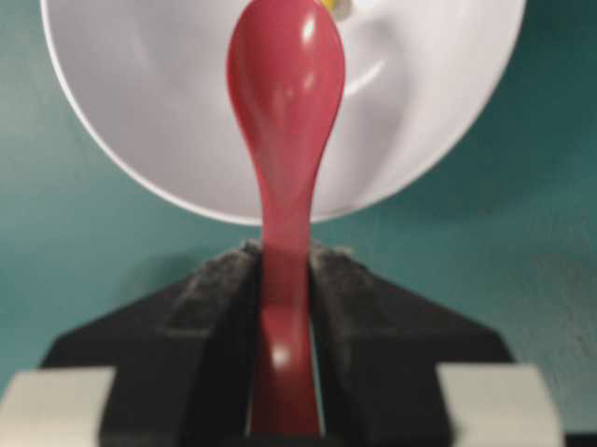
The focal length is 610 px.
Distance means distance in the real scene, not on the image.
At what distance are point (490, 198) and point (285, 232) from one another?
115 mm

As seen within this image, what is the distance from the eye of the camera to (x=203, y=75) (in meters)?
0.240

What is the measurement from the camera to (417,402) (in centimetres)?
7.4

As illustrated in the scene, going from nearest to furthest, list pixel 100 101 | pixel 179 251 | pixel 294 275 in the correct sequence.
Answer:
pixel 294 275, pixel 100 101, pixel 179 251

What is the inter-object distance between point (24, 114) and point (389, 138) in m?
0.167

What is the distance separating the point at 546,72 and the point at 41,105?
0.215m

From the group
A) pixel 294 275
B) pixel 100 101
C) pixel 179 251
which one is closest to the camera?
pixel 294 275

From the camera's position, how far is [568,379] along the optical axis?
0.802 ft

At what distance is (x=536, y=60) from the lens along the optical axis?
23.2 cm

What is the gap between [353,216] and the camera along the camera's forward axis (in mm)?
255

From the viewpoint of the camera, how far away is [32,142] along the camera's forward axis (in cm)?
27.8

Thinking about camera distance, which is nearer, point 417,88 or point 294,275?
point 294,275

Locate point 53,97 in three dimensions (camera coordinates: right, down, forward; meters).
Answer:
(-0.108, -0.061, 0.272)

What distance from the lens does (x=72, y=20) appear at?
0.209 m

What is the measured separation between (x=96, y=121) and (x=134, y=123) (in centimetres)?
1.6

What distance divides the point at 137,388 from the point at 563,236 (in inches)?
8.11

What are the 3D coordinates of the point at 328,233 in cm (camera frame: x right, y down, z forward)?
(1.4, 0.0, 25.7)

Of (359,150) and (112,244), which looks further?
(112,244)

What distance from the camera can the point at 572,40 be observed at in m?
0.229

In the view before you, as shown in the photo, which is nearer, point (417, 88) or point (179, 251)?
point (417, 88)

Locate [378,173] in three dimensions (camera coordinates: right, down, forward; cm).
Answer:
(3.0, -2.1, 21.5)

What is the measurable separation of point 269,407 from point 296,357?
0.044ft

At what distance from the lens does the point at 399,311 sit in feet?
0.323
